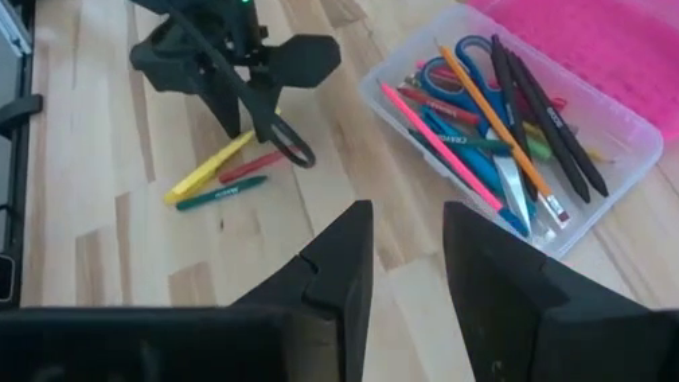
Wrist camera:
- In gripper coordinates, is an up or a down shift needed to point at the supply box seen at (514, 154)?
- down
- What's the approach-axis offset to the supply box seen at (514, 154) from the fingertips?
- ~22.5 cm
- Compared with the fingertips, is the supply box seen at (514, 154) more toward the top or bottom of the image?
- top
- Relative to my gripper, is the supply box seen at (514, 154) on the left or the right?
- right
